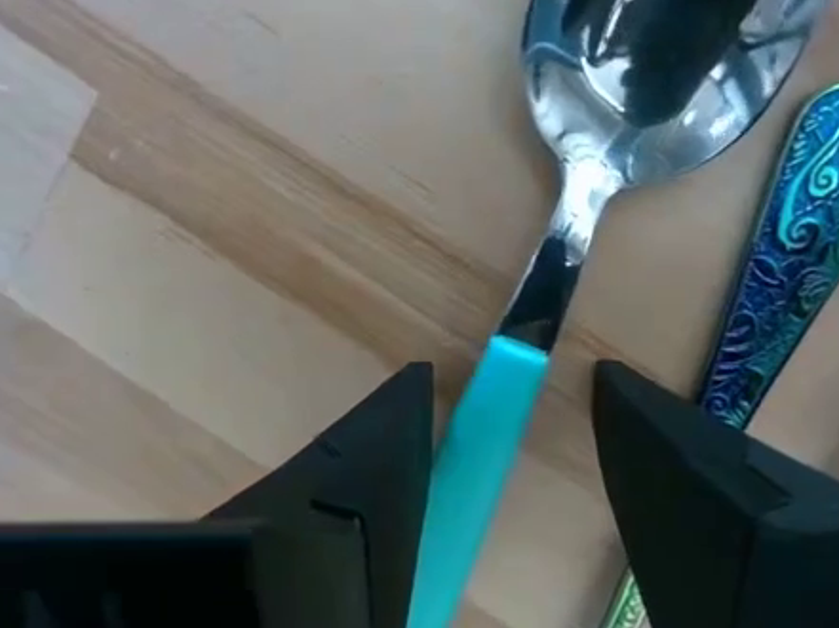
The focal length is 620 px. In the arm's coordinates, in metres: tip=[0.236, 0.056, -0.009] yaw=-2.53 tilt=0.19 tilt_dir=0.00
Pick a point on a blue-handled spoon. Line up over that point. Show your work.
Blue-handled spoon: pixel (501, 398)
Going straight down, the gripper lands at: (530, 396)
Gap right in the image ≈ -0.005 m
Gap up in the image ≈ 0.003 m
Image right, in the arm's axes = (cos(yaw), sin(yaw)) = (cos(-2.53), sin(-2.53)) = (-0.819, -0.574)
Image up, in the arm's axes = (-sin(yaw), cos(yaw)) = (0.574, -0.819)
Move = gap right · image right + gap up · image up = -0.005 · (-0.819, -0.574) + 0.003 · (0.574, -0.819) = (0.006, 0.000) m
Target = tip + move = (0.236, 0.056) + (0.006, 0.000) = (0.242, 0.056) m
Length of the move = √(0.006² + 0.000²) = 0.006 m
Lined up already (within 0.02 m)? 0.006 < 0.02, so yes
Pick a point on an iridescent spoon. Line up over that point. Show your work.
Iridescent spoon: pixel (807, 236)
Going straight down, the gripper lands at: (530, 396)
Gap right in the image ≈ 0.041 m
Gap up in the image ≈ 0.030 m
Image right, in the arm's axes = (cos(yaw), sin(yaw)) = (cos(-2.53), sin(-2.53)) = (-0.819, -0.574)
Image up, in the arm's axes = (-sin(yaw), cos(yaw)) = (0.574, -0.819)
Move = gap right · image right + gap up · image up = 0.041 · (-0.819, -0.574) + 0.030 · (0.574, -0.819) = (-0.016, -0.048) m
Target = tip + move = (0.236, 0.056) + (-0.016, -0.048) = (0.220, 0.008) m
Length of the move = √((-0.016)² + (-0.048)²) = 0.051 m
Lined up already (within 0.02 m)? 0.051 ≥ 0.02, so no
